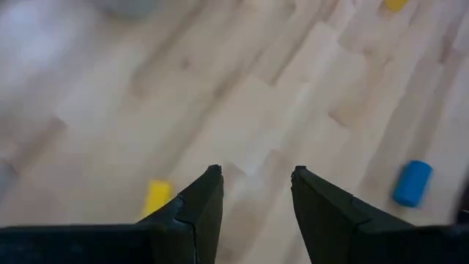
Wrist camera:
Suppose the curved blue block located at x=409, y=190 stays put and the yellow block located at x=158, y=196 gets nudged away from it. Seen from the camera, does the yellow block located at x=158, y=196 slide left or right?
left
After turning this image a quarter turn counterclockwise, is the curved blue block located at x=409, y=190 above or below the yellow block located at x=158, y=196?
above
